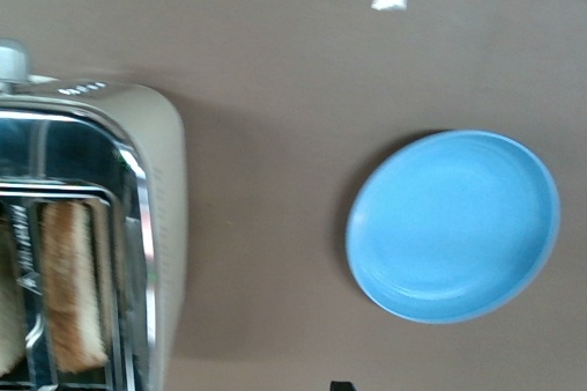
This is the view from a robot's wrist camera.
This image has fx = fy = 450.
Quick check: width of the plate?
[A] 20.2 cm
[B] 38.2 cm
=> [A]
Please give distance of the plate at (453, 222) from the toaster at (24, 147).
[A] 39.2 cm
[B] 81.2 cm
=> [A]
